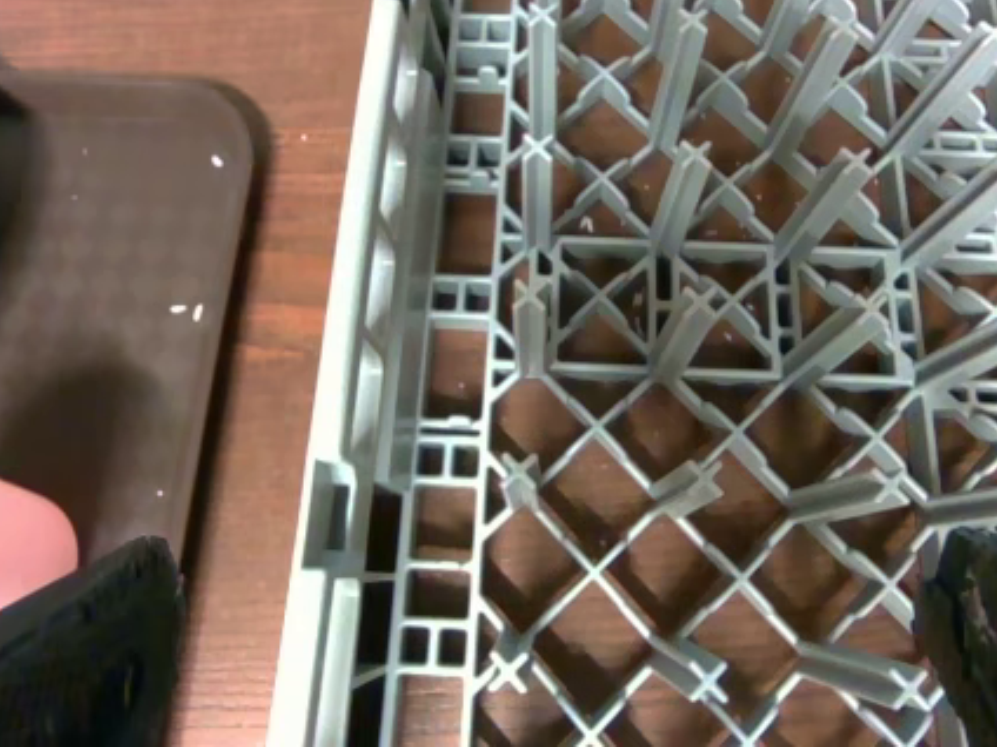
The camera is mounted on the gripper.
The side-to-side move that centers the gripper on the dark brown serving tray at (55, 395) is 205 mm to the left.
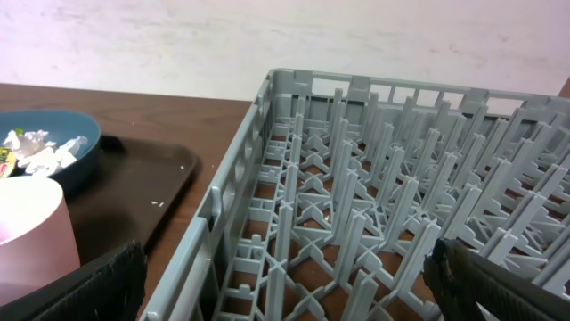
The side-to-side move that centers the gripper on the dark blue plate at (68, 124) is 300 mm to the left.
